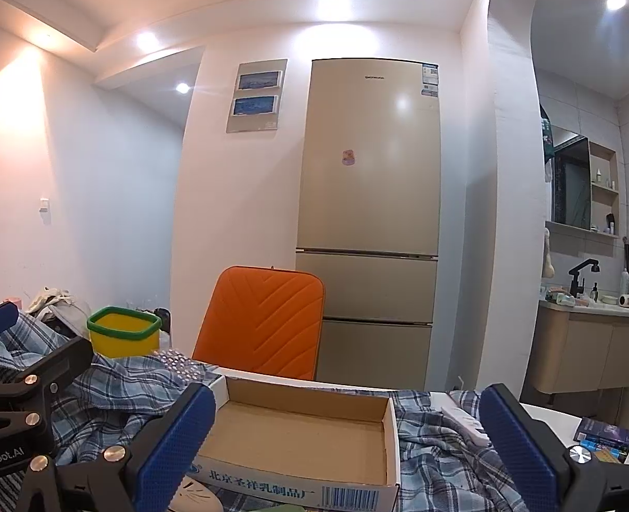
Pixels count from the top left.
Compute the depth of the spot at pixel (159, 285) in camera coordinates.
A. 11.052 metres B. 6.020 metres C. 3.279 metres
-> C
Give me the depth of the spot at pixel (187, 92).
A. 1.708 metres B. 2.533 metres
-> B
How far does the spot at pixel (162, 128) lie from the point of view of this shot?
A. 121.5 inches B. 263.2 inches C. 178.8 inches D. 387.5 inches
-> A
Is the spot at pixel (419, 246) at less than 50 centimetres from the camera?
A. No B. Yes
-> A
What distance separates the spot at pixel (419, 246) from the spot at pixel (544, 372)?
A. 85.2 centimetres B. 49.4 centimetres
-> A
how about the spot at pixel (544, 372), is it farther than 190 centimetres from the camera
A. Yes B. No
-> B
